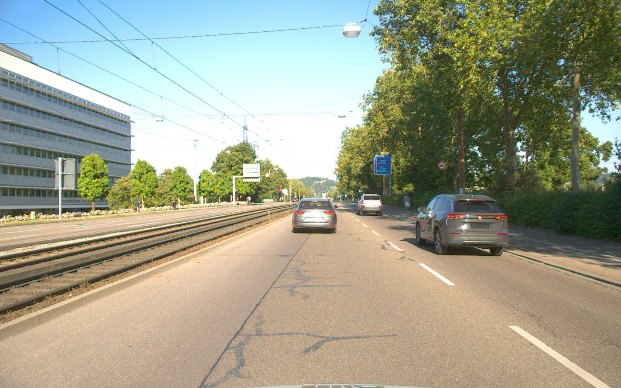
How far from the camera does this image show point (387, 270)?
11.1 meters

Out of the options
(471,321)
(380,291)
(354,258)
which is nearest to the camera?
(471,321)

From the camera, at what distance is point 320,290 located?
27.8ft

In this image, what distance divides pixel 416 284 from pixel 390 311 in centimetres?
263

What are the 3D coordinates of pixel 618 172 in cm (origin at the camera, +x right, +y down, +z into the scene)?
(1061, -62, 1829)

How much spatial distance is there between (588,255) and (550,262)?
67.4 inches

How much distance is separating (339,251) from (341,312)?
8.02m

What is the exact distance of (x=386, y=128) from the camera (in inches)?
2119

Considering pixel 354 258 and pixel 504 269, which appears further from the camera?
pixel 354 258

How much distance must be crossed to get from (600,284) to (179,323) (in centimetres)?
797

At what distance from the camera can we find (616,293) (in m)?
9.00

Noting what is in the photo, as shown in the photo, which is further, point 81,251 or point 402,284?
point 81,251

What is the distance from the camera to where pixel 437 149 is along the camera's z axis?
1952 inches

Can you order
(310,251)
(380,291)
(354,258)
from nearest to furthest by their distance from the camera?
1. (380,291)
2. (354,258)
3. (310,251)

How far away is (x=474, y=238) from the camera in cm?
1313

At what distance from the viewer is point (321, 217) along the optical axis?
67.0 ft

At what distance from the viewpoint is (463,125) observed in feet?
147

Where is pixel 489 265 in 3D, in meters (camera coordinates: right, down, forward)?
(4.13, 1.69, 12.41)

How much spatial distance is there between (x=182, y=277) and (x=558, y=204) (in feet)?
55.0

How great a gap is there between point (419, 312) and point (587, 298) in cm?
337

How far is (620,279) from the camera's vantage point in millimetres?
10199

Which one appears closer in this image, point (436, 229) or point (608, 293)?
point (608, 293)

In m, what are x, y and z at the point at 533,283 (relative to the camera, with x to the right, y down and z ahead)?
(4.11, 1.65, 9.83)
